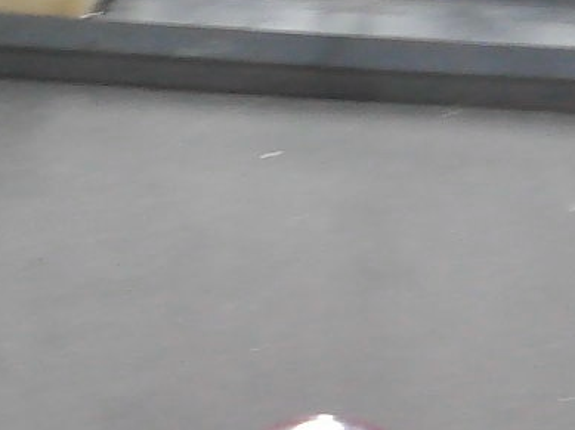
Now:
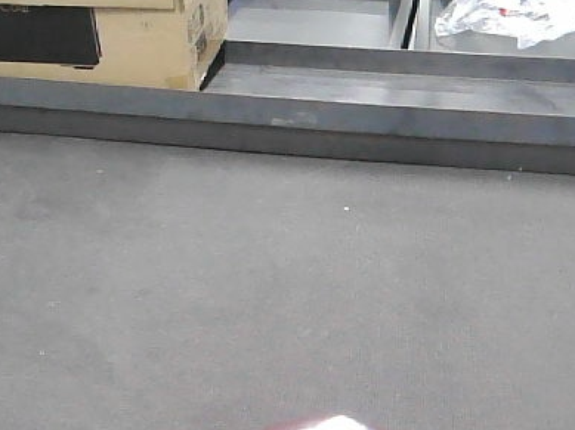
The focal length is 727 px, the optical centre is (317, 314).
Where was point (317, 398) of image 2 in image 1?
[245, 385]
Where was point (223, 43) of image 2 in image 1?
out of view
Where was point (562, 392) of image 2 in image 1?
[518, 364]
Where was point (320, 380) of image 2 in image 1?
[248, 363]
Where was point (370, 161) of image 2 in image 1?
[297, 98]
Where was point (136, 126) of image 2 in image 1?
[22, 59]
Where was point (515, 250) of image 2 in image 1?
[461, 199]
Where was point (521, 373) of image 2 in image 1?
[473, 343]
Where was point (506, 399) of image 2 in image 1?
[458, 376]
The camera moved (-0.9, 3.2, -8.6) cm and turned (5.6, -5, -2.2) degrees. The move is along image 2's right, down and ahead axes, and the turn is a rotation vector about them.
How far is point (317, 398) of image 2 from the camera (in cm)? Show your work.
In image 1: (245, 385)
Lens distortion: small
Without the rotation = (245, 385) rotated by (-5.6, 5, 2.2) degrees = (304, 456)
Disparity in y = 456 − 398 = 58 px
Pixels from centre = 456 − 314 = 142 px
Depth = (focal length × move down − pixels from centre × move ahead) ÷ disparity = (727 × 3.2 − 142 × (-8.6)) ÷ 58 = (2326.4 − (-1221.2)) ÷ 58 = 3547.6 ÷ 58 = 61.2 cm
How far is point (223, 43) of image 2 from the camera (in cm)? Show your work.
In image 1: out of view, so can't triangulate
Estimated depth ≈ 111.6 cm
